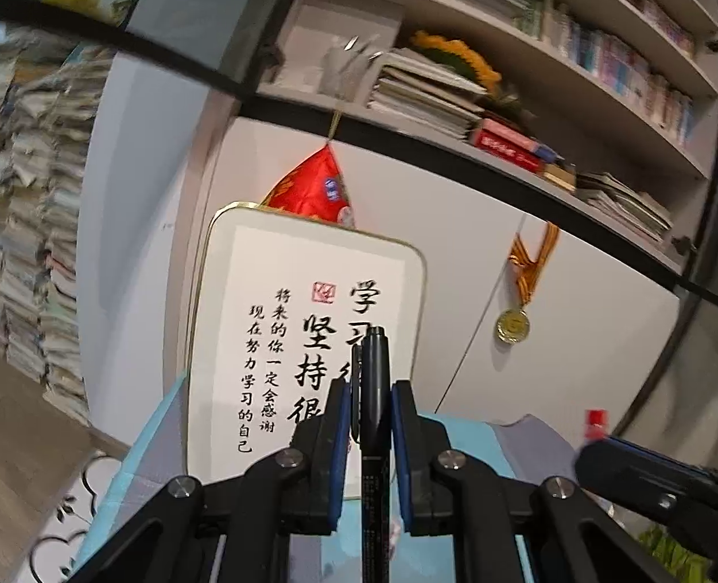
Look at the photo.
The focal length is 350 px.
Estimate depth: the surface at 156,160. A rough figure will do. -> Relative to the camera, the surface at 156,160 sits at a depth of 45 centimetres.
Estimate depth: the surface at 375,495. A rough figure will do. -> Relative to the camera, the surface at 375,495 sits at a depth of 10 centimetres.
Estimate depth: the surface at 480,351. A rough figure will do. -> Relative to the camera, the surface at 480,351 sits at a depth of 62 centimetres.
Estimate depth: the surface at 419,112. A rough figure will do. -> Relative to the camera, the surface at 419,112 sits at a depth of 54 centimetres.
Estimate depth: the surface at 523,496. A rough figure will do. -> Relative to the camera, the surface at 523,496 sits at a depth of 6 centimetres.
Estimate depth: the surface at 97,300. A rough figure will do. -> Relative to the camera, the surface at 97,300 sits at a depth of 53 centimetres.
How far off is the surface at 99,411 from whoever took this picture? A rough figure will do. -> Measured from the camera, the surface at 99,411 is 63 centimetres away.
